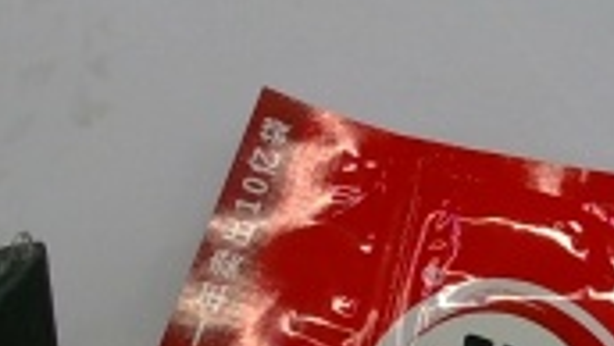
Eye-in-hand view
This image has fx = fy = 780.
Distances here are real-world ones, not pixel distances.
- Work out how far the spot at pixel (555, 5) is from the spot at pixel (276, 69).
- Around 9.7 cm
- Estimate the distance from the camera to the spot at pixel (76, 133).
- Around 23.9 cm
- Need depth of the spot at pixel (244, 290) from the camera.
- Around 17.6 cm
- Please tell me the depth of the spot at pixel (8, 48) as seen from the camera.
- Around 27.0 cm
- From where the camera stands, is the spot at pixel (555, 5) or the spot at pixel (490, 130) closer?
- The spot at pixel (490, 130)
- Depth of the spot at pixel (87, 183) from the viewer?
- Around 22.4 cm
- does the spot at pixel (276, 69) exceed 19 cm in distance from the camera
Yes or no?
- Yes
